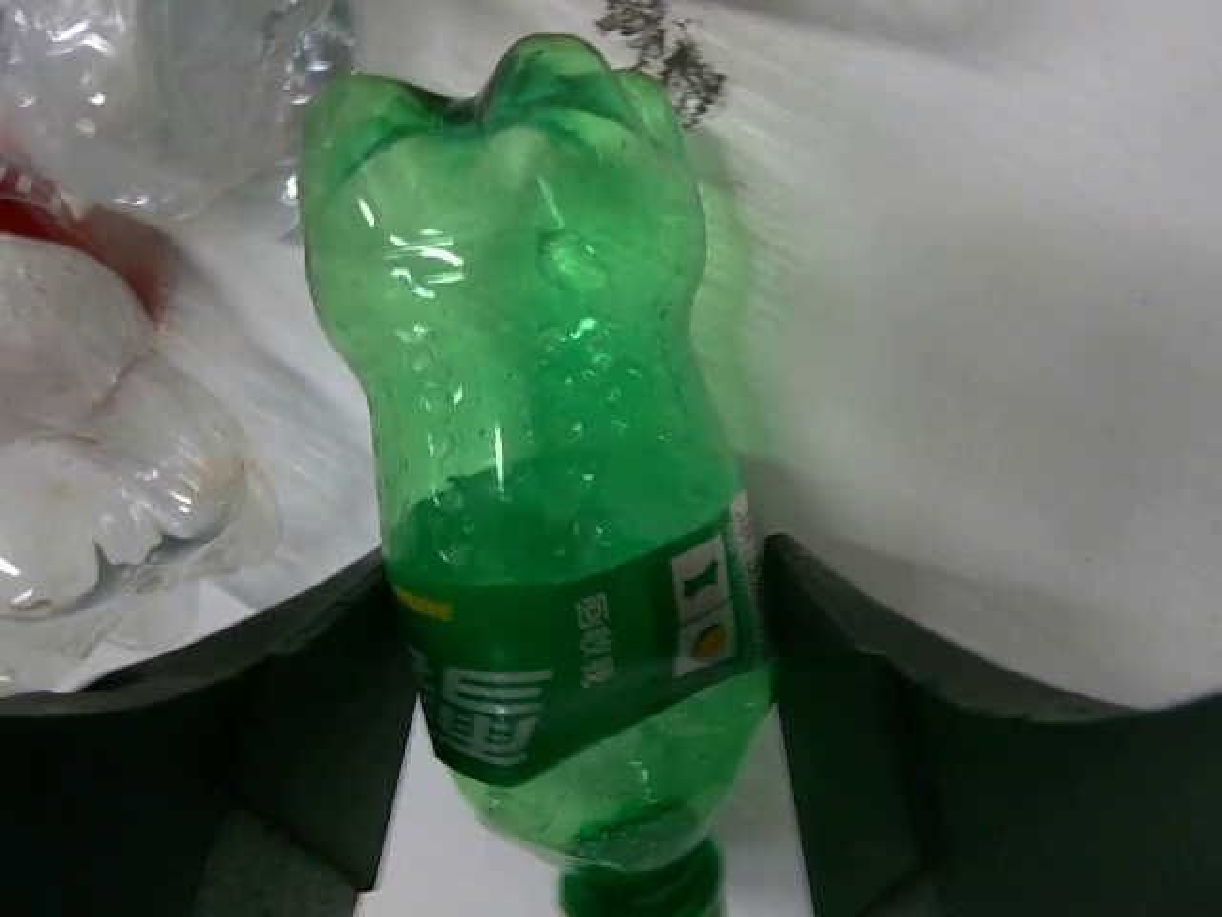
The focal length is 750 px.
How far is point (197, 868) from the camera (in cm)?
6.9
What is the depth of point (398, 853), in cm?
18.8
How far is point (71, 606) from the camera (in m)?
0.127
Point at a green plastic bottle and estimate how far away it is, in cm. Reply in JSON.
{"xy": [506, 237], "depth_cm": 9.8}
